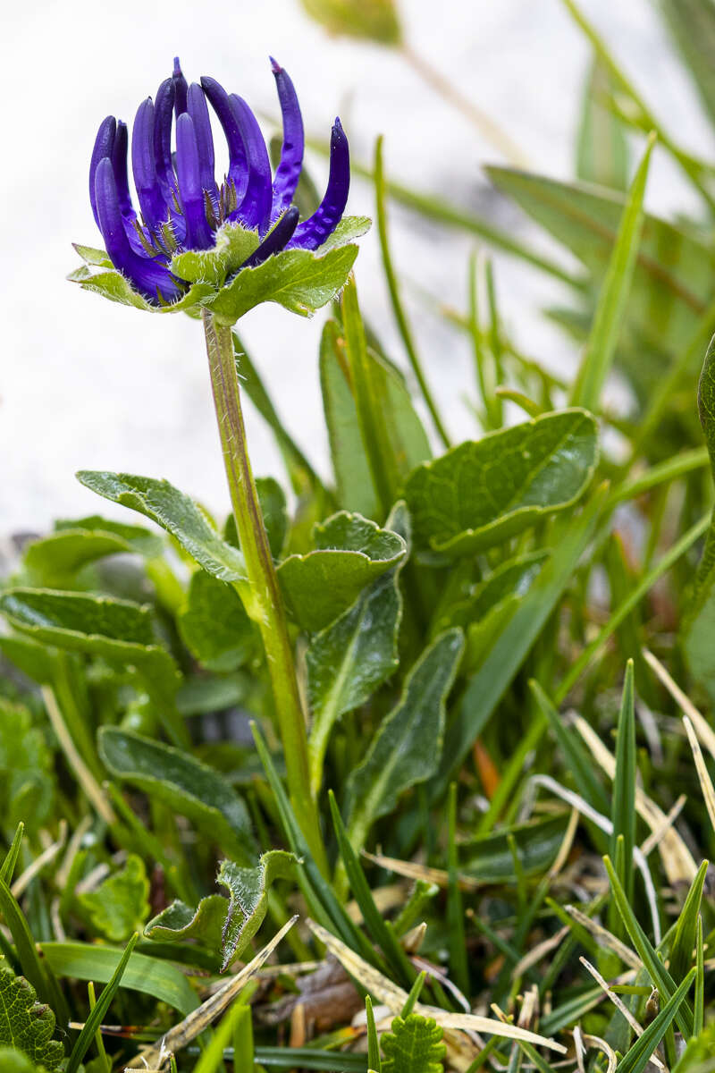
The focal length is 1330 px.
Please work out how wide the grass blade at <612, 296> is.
0.1 in

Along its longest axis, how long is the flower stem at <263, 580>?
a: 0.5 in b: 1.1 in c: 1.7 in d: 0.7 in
c

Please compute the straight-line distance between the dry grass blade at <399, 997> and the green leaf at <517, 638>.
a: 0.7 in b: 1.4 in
b

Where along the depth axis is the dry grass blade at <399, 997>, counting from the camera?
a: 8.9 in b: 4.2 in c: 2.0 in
b

